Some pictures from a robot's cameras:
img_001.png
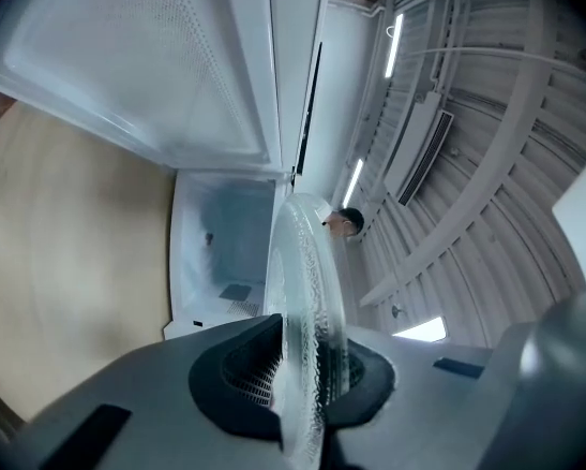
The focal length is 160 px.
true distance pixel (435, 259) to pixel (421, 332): 106 centimeters
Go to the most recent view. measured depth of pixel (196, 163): 25 centimeters
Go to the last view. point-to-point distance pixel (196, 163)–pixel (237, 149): 10 centimeters
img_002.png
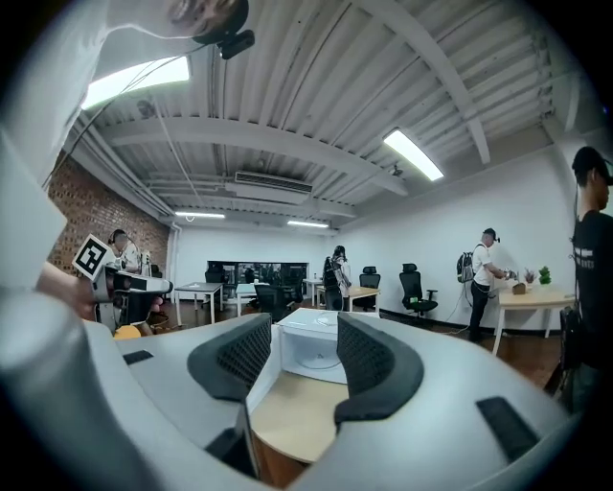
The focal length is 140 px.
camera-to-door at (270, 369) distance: 49 centimeters
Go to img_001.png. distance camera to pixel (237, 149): 21 centimeters
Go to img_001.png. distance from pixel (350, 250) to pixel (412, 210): 191 centimeters
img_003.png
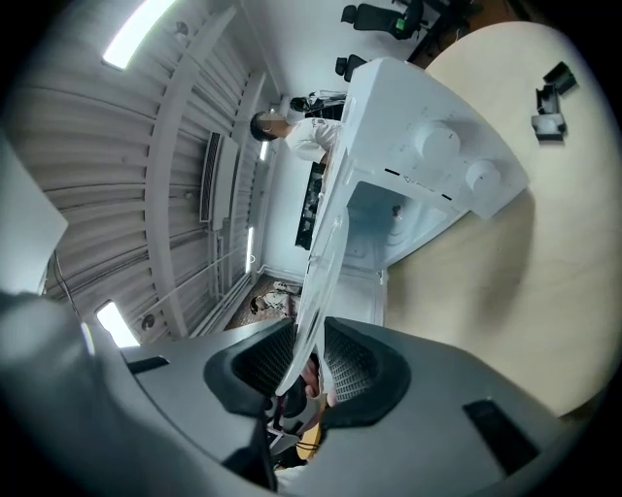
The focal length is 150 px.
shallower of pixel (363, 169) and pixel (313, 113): Pixel (363, 169)
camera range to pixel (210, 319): 247 centimeters
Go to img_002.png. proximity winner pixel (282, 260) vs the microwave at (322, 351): The microwave at (322, 351)
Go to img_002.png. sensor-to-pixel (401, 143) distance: 109 centimeters
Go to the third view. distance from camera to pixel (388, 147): 11 centimeters
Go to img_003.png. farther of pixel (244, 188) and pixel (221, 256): Pixel (244, 188)
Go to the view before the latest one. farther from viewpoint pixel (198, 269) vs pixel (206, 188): Pixel (198, 269)
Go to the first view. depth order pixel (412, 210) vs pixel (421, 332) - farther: Pixel (412, 210)
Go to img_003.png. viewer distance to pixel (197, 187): 200 centimeters
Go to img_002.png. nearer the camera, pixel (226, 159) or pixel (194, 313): Pixel (226, 159)
